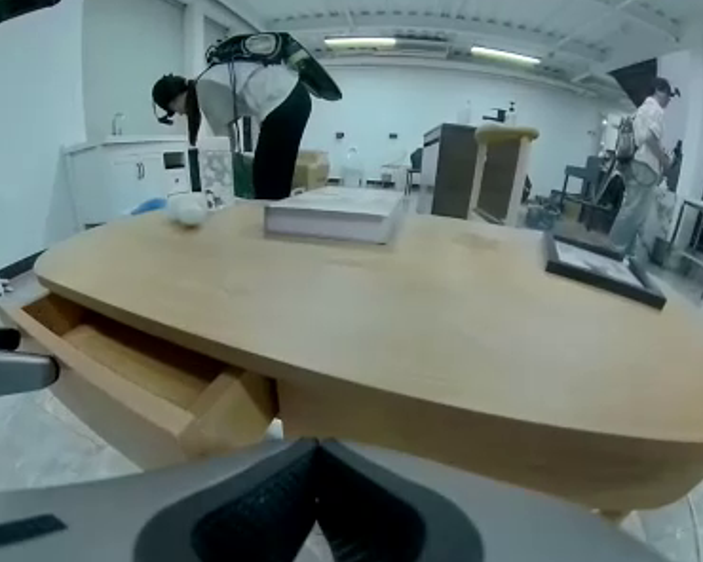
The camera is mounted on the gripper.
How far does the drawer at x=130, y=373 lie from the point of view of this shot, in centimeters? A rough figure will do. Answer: 25
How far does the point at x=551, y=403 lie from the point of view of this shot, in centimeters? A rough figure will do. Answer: 13
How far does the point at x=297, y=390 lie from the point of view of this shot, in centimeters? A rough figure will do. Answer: 20
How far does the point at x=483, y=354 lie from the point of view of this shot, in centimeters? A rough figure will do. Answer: 17
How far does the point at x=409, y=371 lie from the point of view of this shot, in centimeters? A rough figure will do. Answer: 15
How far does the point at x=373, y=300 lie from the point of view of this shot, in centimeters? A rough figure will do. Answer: 22
